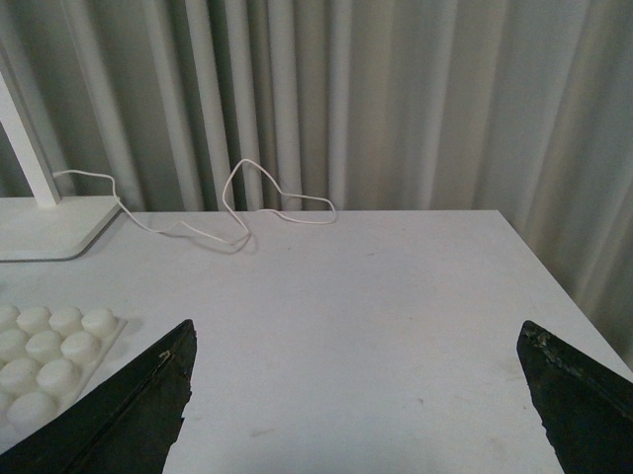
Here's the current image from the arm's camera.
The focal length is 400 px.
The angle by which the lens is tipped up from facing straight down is 60 degrees.
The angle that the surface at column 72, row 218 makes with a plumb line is 88 degrees.
